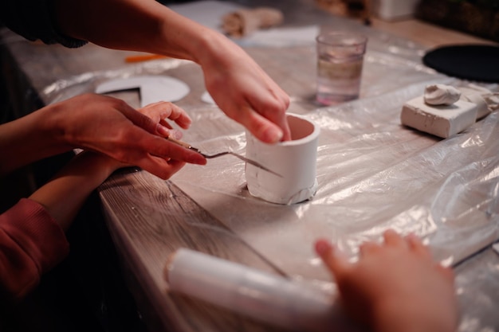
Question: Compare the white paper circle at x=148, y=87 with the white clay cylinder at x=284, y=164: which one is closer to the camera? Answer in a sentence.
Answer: The white clay cylinder is closer.

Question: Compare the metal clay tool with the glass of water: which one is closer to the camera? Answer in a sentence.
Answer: The metal clay tool is closer.

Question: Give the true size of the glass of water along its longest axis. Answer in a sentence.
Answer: I'd put the glass of water at 10.0 centimetres.

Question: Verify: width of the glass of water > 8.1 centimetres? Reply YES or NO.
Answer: NO

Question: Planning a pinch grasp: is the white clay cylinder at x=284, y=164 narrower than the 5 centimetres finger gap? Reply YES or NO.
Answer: NO

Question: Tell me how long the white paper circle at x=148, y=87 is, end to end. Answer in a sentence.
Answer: I'd put the white paper circle at x=148, y=87 at 13.4 centimetres.

